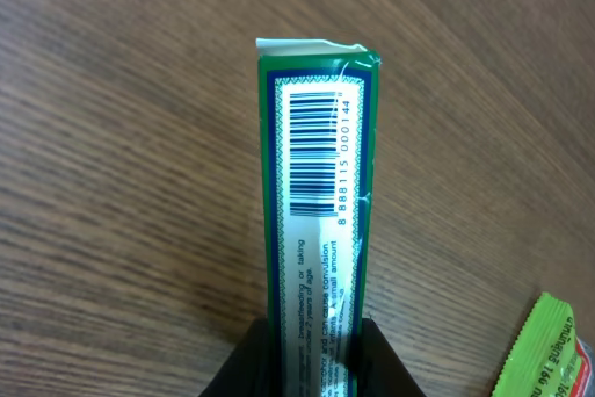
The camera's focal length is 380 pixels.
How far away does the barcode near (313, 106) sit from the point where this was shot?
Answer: The camera is 0.066 m from the barcode near (313, 106).
